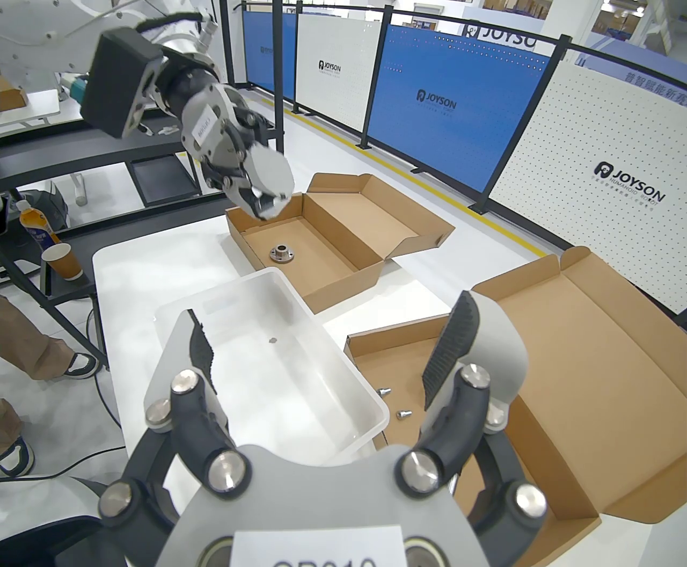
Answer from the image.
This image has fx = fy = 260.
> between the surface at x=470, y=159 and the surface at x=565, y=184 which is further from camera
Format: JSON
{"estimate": "surface at x=470, y=159"}
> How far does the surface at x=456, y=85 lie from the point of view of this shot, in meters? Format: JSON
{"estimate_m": 1.75}
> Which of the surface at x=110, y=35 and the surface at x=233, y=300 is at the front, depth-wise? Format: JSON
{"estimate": "surface at x=110, y=35"}
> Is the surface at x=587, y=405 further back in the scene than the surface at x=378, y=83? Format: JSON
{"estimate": false}
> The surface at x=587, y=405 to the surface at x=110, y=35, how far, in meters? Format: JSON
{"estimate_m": 0.63}
